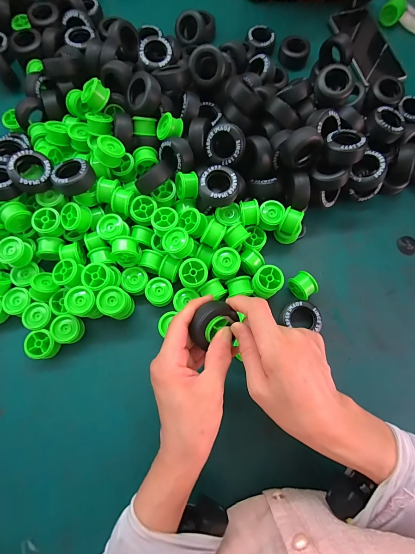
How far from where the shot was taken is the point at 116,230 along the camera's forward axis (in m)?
0.35

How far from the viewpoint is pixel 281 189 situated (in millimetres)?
388

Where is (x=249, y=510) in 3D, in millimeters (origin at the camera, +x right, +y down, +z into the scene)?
(44, 244, 301)

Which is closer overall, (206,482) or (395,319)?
(206,482)

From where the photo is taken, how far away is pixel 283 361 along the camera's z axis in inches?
9.16

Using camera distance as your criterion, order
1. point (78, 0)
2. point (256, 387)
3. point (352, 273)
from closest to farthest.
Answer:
point (256, 387) < point (352, 273) < point (78, 0)

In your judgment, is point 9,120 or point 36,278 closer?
point 36,278

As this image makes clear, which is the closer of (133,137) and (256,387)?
(256,387)

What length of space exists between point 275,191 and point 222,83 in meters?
0.17

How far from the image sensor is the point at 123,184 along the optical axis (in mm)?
388

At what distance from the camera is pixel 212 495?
0.32m

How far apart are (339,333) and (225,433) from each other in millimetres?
195

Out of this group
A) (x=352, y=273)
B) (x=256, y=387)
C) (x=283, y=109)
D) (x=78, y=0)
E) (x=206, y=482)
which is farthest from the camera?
(x=78, y=0)

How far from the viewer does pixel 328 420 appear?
0.774 feet

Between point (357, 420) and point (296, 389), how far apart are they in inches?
2.74

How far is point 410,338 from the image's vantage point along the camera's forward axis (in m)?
0.38

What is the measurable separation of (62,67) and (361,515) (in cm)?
62.0

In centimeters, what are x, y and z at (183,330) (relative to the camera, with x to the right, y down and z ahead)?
(-2.2, 5.0, 26.7)

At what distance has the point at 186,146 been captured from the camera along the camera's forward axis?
364 millimetres

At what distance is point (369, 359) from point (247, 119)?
35.0 cm

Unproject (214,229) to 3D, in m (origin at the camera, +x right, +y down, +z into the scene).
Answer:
(0.008, -0.058, 0.346)

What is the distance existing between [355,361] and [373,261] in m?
0.14

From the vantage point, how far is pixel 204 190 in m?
0.35
